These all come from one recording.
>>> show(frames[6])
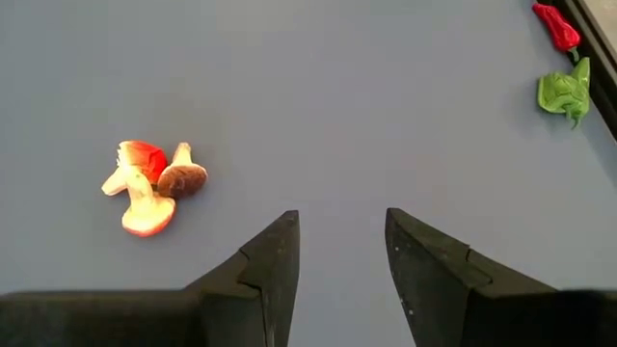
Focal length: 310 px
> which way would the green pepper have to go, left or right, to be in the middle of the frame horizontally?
left
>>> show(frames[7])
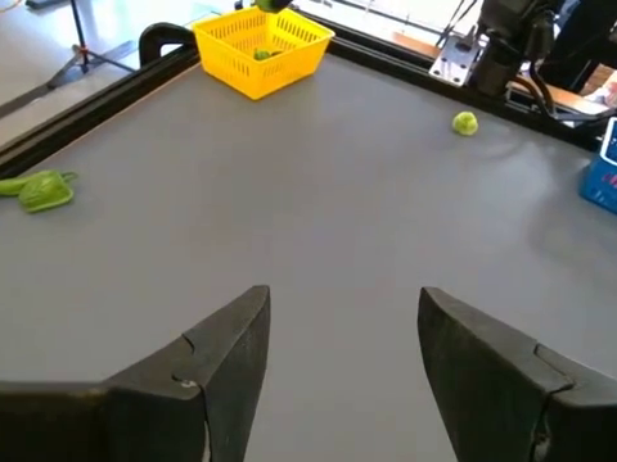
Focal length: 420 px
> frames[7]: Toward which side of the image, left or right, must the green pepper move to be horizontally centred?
right
